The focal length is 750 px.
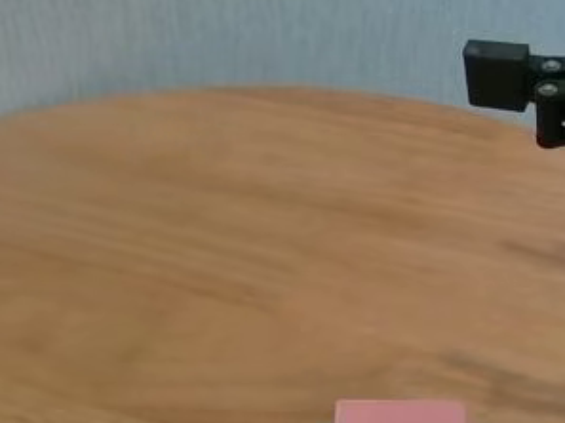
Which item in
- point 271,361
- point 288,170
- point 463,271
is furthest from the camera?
point 288,170

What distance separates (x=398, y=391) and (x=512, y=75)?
147 millimetres

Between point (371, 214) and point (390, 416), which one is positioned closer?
point (390, 416)

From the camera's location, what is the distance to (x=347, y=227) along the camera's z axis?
39.4 centimetres

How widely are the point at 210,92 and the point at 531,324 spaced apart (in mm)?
288

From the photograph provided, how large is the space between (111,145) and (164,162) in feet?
0.133

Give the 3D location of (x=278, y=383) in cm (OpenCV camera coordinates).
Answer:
(-0.1, 7.1, 30.5)

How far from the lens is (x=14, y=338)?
0.332 meters

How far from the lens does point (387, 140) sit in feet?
1.537

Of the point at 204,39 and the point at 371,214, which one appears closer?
the point at 371,214

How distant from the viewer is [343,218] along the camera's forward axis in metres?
0.401

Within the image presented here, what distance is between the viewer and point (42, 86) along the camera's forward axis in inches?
20.24

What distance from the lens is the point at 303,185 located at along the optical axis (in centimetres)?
42.9

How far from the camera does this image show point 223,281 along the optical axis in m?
0.361

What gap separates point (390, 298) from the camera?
1.141ft

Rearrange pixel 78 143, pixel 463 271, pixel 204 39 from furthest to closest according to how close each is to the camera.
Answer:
1. pixel 204 39
2. pixel 78 143
3. pixel 463 271

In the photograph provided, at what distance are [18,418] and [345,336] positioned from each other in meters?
0.137

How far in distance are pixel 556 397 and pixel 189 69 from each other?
38.6 centimetres

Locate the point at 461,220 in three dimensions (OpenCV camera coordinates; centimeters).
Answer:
(9.7, 0.5, 39.8)

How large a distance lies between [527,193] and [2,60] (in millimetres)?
332

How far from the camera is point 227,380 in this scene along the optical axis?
30.8 centimetres

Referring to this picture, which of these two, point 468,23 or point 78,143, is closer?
point 78,143

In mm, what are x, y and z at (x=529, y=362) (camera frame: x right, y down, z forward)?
(106, 65, 309)
